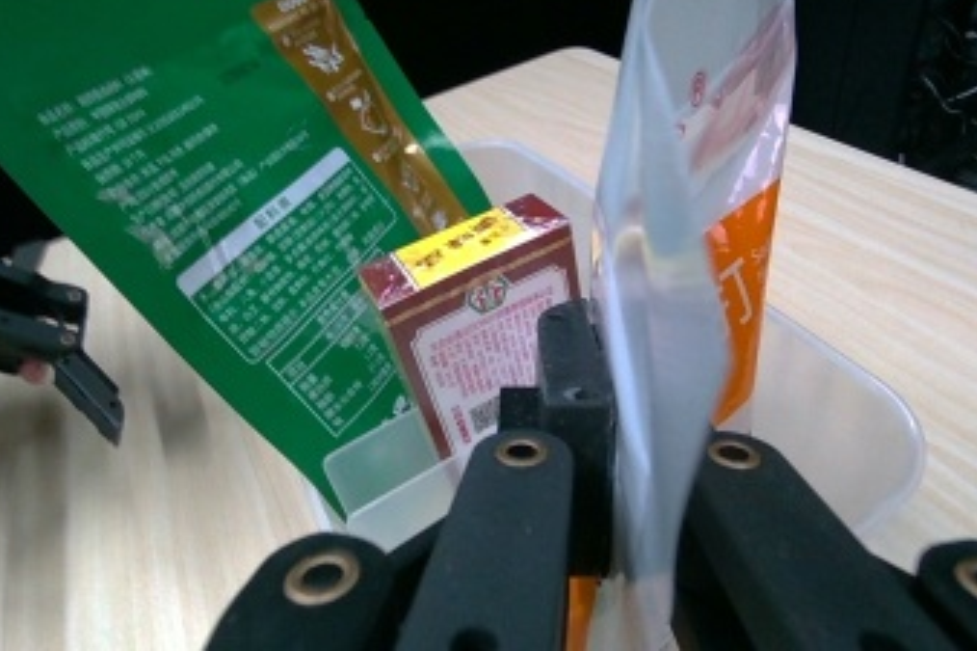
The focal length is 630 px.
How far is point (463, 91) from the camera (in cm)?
60.3
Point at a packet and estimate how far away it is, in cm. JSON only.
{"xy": [183, 94], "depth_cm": 20.1}
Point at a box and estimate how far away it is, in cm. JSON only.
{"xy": [463, 287], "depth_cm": 16.7}
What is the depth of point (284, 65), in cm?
22.8
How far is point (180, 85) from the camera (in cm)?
20.1
